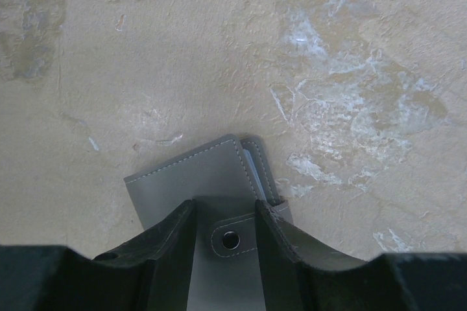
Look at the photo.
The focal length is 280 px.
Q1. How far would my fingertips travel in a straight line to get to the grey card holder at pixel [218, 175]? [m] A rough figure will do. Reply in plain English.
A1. It's 0.02 m.

